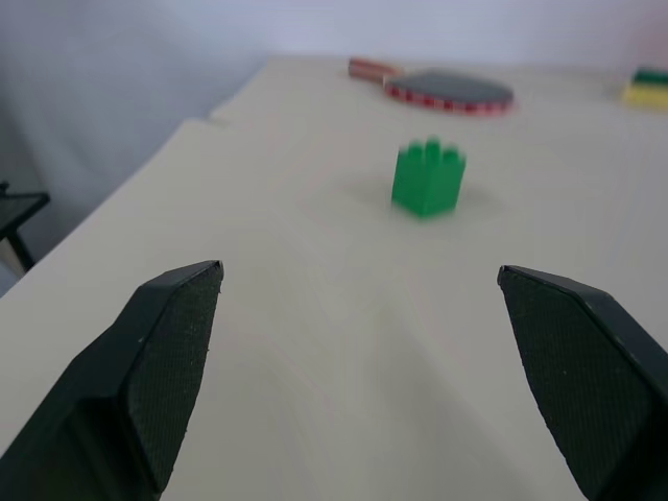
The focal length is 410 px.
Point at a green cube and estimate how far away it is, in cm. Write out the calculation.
Location: (430, 171)
Opposite edges: (395, 170), (460, 185)
Size in pixels = sqrt((460 - 395)^2 + (185 - 170)^2) = 67 px
True size: about 4.1 cm
Depth = focal length * true size / size in pixels = 410 * 4.1 / 67 = 25.1 cm
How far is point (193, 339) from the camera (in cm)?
8.1
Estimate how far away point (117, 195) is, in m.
0.266
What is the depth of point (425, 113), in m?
0.437
